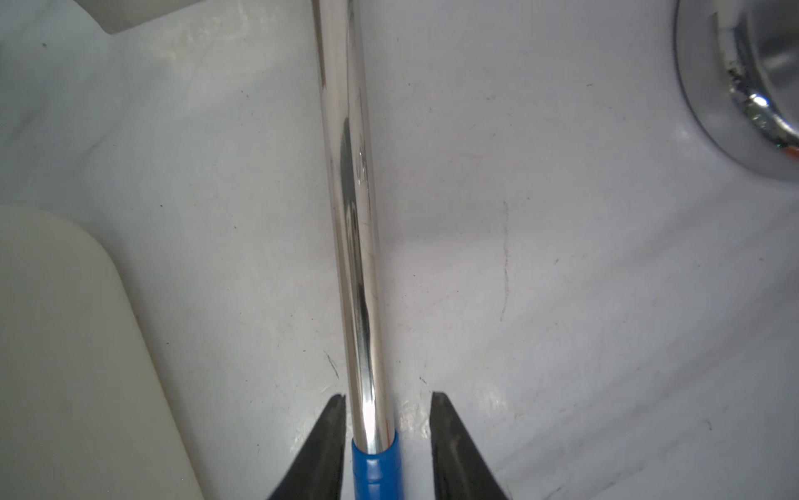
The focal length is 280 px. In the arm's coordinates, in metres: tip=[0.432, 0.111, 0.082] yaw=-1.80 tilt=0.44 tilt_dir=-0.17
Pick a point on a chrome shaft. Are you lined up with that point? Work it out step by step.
Chrome shaft: at (345, 35)
Spot straight below the gripper: (394, 342)
Offset right in the picture ≈ -0.025 m
Offset up in the picture ≈ 0.145 m
Picture right, in the arm's axes = (cos(yaw), sin(yaw)) = (cos(-1.80), sin(-1.80)) = (-0.227, -0.974)
Picture up, in the arm's axes = (-sin(yaw), cos(yaw)) = (0.974, -0.227)
Move = offset right * picture right + offset up * picture up = -0.025 * (-0.227, -0.974) + 0.145 * (0.974, -0.227) = (0.147, -0.009) m
Goal = tip + move = (0.432, 0.111) + (0.147, -0.009) = (0.579, 0.102) m
Length of the move = sqrt(0.147^2 + (-0.009)^2) = 0.147 m
Lined up (within 0.02 m)? 0.147 >= 0.02, so no
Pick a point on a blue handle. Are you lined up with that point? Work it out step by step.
Blue handle: at (378, 469)
Spot straight below the gripper: (394, 342)
Offset right in the picture ≈ -0.007 m
Offset up in the picture ≈ -0.053 m
Picture right, in the arm's axes = (cos(yaw), sin(yaw)) = (cos(-1.80), sin(-1.80)) = (-0.227, -0.974)
Picture up, in the arm's axes = (-sin(yaw), cos(yaw)) = (0.974, -0.227)
Move = offset right * picture right + offset up * picture up = -0.007 * (-0.227, -0.974) + (-0.053) * (0.974, -0.227) = (-0.050, 0.019) m
Goal = tip + move = (0.432, 0.111) + (-0.050, 0.019) = (0.382, 0.130) m
Length of the move = sqrt((-0.050)^2 + 0.019^2) = 0.053 m
Lined up (within 0.02 m)? 0.053 >= 0.02, so no
